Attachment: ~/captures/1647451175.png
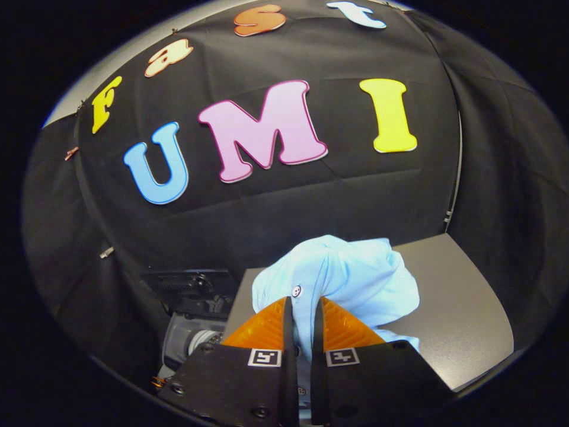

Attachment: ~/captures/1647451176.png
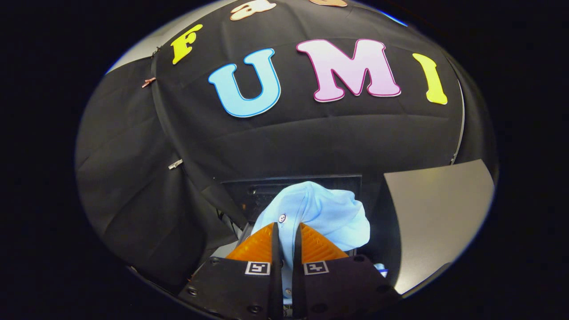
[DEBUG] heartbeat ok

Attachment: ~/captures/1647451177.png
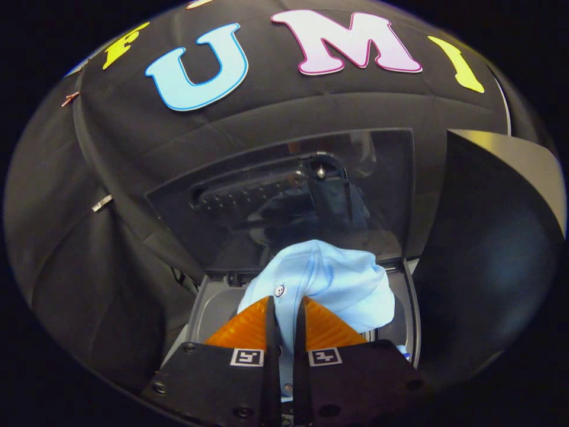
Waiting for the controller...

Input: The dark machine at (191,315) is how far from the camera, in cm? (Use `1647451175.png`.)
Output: Its depth is about 50cm.
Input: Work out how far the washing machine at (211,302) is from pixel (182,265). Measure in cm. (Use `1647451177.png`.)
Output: About 77cm, straight-line.
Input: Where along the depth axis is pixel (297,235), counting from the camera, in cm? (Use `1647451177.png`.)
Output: Looks like 25cm.
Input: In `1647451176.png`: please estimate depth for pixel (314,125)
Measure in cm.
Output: The camera is 54cm from pixel (314,125).
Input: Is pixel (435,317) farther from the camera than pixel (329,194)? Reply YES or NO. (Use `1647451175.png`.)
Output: NO
